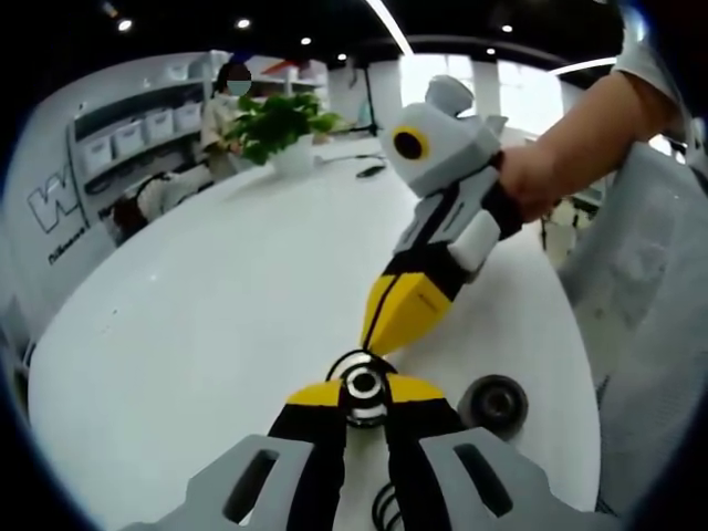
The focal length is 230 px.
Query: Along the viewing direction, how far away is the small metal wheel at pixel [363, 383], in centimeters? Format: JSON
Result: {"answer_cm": 12.1}
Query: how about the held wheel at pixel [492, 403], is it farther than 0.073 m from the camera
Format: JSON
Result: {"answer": true}
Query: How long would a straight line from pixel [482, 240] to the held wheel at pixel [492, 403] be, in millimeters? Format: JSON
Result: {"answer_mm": 89}
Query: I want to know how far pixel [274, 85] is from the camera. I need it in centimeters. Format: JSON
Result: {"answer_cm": 241.9}
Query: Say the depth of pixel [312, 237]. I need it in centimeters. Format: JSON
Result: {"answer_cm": 31.0}
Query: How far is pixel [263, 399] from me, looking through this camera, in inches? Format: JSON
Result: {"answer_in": 5.2}
